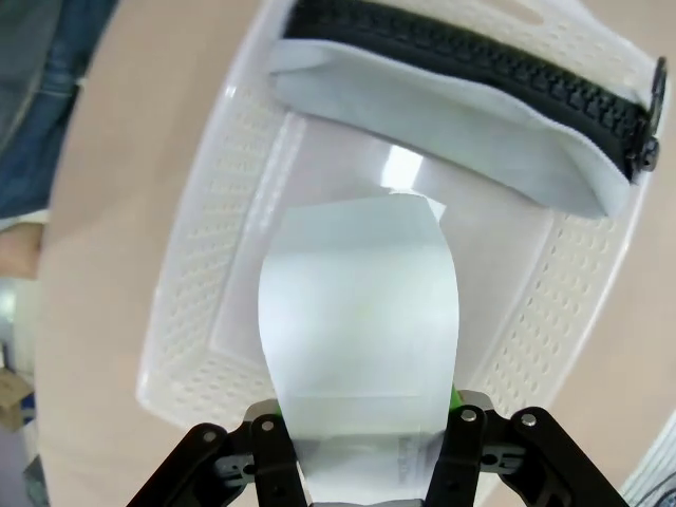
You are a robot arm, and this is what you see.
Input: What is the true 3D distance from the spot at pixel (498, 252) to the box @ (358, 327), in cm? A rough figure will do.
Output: Estimated: 18 centimeters.
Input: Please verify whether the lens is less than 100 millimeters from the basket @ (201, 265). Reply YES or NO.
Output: NO.
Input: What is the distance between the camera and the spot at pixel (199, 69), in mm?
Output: The spot at pixel (199, 69) sits about 237 millimeters away.
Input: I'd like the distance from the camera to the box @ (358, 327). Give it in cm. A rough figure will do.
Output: The camera is 9 centimeters from the box @ (358, 327).
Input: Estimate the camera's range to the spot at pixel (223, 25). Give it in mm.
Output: Somewhere near 231 millimeters.
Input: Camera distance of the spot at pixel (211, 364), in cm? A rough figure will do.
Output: Close to 24 centimeters.
